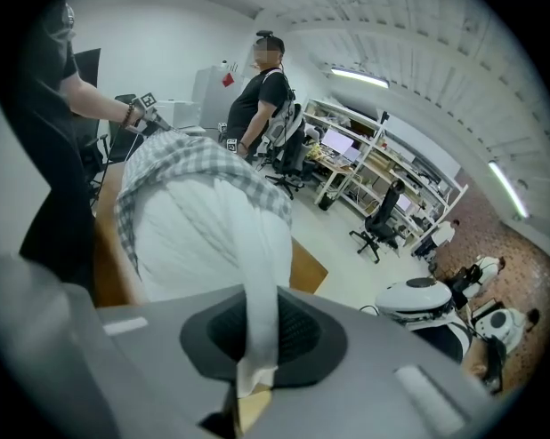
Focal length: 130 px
Is it more than 39 centimetres from the camera to the point at <244, 99>? Return a boolean.
True

Tell which is farther away: the point at <383, 162> or the point at <261, 116>. Tell me briefly.
The more distant is the point at <383, 162>.

what is distance of the point at <287, 143> to the camera
Tell me briefly.
176 centimetres from the camera.

how far away is the point at <237, 101> from the camera in this shot
Tell me briefly.
82 centimetres, roughly.

What distance is there between the point at <383, 162> and the point at <287, 143>? Tell me briefly.
Around 206 centimetres.

Which is nearer in depth, the point at <266, 140> or the point at <226, 114>? Tell me briefly.
Looks like the point at <226, 114>.

